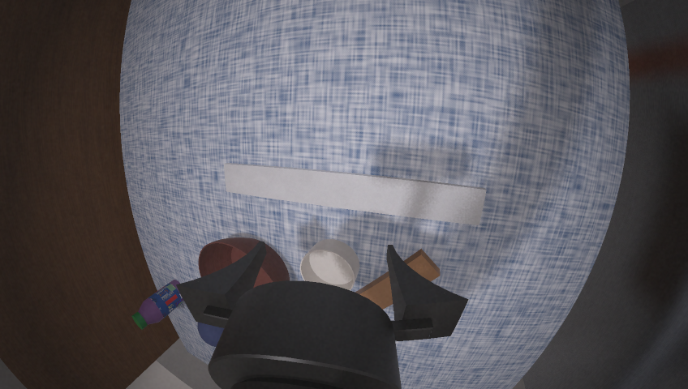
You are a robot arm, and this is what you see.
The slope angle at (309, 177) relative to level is 0°.
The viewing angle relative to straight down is 23°.
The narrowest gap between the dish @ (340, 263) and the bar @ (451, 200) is 3.7 cm.
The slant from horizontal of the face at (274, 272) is 76°.
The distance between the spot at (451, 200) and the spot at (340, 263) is 12.7 cm.
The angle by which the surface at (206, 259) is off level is 76°.
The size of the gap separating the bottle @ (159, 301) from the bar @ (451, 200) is 26.8 cm.
